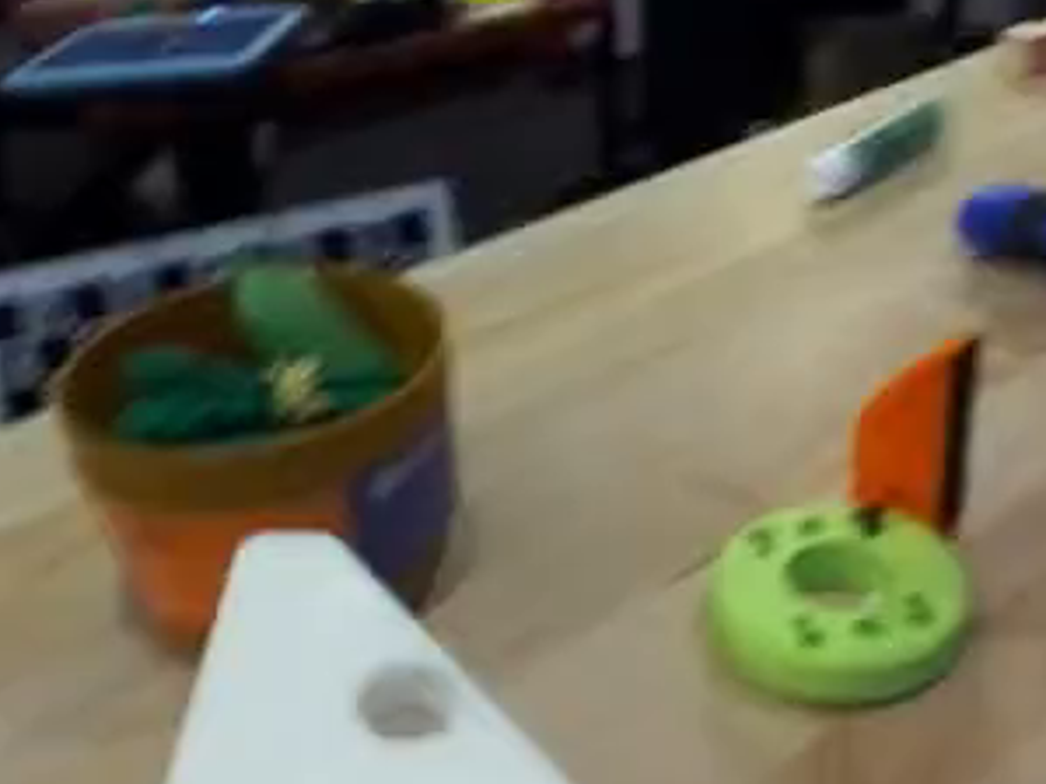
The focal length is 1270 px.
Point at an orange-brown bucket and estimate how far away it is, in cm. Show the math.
Location: (351, 474)
Opposite edges: (84, 489), (444, 419)
Apparent span = √((444 - 84)² + (489 - 419)²) = 367 px
Physical span ≈ 12.3 cm
Depth = focal length · physical span / apparent span = 1270 · 12.3 / 367 = 42.6 cm
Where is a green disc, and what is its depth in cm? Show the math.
Location: (841, 589)
Opposite edges: (711, 605), (967, 605)
Apparent span = 967 - 711 = 256 px
Physical span ≈ 8.5 cm
Depth = focal length · physical span / apparent span = 1270 · 8.5 / 256 = 42.2 cm
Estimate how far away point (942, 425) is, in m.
0.45
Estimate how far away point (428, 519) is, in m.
0.46
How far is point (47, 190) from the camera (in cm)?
210.0
